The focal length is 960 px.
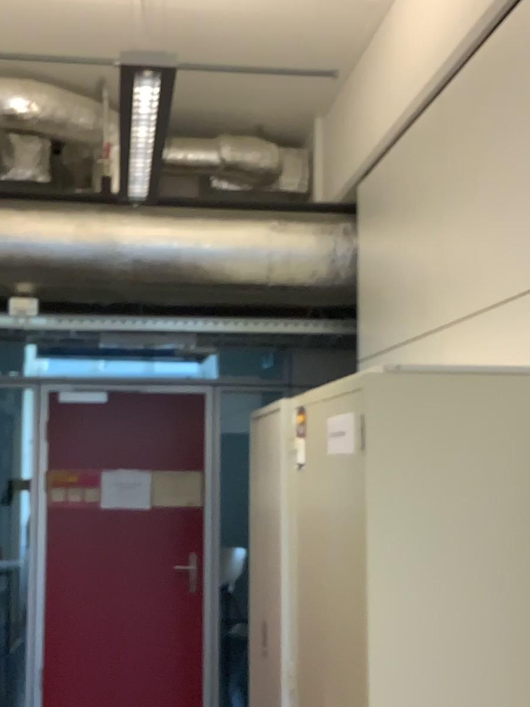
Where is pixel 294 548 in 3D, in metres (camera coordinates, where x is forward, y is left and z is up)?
(2.89, -0.09, -0.59)

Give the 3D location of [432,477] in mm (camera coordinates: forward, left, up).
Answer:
(2340, -408, -301)

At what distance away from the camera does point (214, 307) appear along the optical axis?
4812mm

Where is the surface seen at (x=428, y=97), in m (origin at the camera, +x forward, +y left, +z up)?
(3.47, -0.58, 0.91)

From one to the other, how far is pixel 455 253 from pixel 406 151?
2.44 feet

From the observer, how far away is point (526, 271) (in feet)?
8.65

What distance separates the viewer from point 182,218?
15.0 feet

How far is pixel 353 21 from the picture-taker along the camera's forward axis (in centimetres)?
412

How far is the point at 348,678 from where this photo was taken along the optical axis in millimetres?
2528

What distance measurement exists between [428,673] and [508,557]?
1.12 ft

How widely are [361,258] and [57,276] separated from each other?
1439 mm

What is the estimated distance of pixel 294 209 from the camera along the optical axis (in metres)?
4.71

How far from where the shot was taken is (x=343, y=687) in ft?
8.40

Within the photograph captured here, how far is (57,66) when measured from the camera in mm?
4536

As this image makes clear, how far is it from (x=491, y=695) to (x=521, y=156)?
1.43 meters

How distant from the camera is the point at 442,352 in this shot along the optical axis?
128 inches

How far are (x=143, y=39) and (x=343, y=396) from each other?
2.28m
